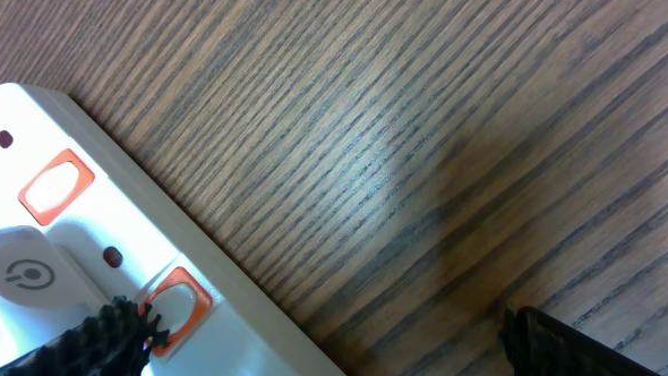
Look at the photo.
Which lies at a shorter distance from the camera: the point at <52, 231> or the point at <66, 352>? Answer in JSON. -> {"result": "point at <66, 352>"}
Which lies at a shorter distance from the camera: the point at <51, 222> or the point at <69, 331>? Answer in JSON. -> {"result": "point at <69, 331>"}
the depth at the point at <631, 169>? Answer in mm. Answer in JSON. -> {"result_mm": 94}
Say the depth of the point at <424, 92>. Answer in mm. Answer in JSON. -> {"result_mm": 107}
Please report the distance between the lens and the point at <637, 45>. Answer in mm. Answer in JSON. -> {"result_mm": 93}
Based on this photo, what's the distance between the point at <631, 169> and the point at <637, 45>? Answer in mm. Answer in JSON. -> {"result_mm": 32}
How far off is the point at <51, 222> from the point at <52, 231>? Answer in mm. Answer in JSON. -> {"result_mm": 3}
